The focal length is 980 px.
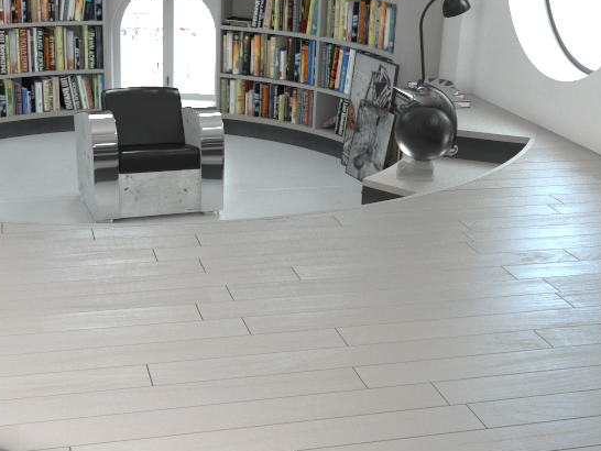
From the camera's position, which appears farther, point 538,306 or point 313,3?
point 313,3

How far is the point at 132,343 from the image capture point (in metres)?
2.93

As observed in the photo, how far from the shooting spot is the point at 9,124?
25.3 feet

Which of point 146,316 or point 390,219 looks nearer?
point 146,316

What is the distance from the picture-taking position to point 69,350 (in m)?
2.87

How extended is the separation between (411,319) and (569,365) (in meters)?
0.52

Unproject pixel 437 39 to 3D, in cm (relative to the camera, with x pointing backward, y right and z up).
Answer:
(-682, 95, 130)

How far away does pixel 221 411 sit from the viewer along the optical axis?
8.47ft

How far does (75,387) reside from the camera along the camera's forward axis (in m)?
2.66

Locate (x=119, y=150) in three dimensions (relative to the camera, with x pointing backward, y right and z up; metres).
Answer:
(-6.00, -1.12, 0.47)

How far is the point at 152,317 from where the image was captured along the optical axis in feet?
10.2

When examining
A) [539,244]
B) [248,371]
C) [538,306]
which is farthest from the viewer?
[539,244]

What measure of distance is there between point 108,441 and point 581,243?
227cm

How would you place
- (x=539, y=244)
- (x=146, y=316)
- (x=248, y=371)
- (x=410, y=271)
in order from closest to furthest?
(x=248, y=371) < (x=146, y=316) < (x=410, y=271) < (x=539, y=244)

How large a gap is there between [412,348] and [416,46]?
4.15 m

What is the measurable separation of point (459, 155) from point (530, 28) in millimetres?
1044

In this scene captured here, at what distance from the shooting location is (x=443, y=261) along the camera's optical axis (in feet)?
12.1

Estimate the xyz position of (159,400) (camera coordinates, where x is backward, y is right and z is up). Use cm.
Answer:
(-262, -38, -47)

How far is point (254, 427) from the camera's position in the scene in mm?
2518

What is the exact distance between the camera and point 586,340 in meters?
3.10

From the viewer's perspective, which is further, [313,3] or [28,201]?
[313,3]

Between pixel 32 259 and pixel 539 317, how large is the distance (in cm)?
180

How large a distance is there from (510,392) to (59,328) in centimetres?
136
